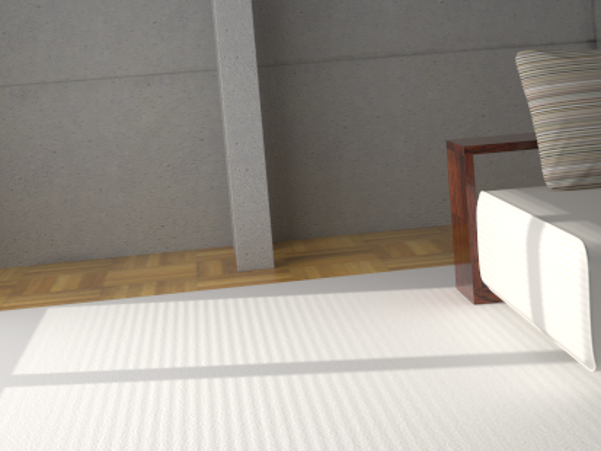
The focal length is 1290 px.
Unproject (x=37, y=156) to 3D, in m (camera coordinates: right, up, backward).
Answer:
(-1.57, 0.42, -7.86)

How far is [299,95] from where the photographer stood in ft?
26.0

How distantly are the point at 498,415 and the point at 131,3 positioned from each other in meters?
4.48

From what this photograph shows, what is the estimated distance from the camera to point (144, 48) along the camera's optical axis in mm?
7825

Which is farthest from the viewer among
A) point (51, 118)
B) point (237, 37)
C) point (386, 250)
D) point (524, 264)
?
point (51, 118)

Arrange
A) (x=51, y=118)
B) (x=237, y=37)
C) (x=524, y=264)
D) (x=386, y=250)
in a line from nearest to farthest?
(x=524, y=264)
(x=237, y=37)
(x=386, y=250)
(x=51, y=118)

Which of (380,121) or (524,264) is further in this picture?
(380,121)

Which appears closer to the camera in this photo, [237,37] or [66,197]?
[237,37]

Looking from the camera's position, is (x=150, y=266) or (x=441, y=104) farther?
(x=441, y=104)

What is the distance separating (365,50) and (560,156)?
276 cm

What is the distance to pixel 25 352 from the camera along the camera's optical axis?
5.60m

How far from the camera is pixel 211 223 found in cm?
800

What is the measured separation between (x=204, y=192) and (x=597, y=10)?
273cm

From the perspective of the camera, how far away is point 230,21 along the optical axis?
6904 mm

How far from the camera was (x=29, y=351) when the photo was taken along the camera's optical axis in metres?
5.62

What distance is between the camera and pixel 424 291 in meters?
6.13

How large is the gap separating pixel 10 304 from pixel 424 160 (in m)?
2.74

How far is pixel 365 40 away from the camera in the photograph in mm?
7923

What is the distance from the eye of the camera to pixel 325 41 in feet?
25.9

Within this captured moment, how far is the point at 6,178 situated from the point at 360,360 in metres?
3.61

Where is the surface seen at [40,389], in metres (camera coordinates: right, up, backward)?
(-0.98, -0.62, -4.96)

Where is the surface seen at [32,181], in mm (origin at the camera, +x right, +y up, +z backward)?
(-1604, 270, -7881)

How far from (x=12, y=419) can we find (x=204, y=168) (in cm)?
355
